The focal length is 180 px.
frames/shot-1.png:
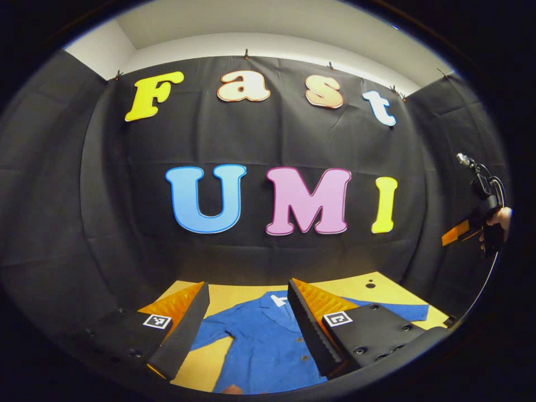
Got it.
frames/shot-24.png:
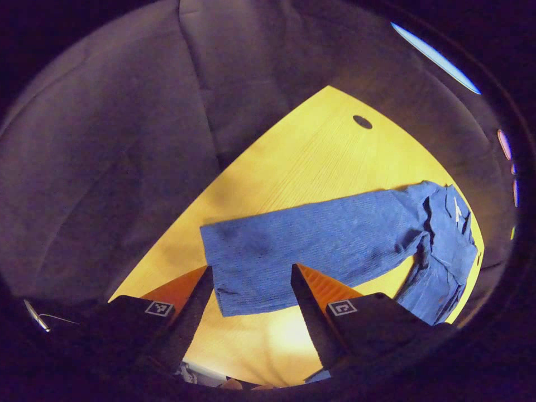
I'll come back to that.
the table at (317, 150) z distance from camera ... 31 cm.
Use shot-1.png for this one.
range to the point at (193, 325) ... 8 cm.
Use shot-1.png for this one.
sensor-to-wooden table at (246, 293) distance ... 69 cm.
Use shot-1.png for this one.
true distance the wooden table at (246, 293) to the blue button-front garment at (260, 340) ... 32 cm.
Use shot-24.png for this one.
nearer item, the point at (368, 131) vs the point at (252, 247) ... The point at (252, 247).
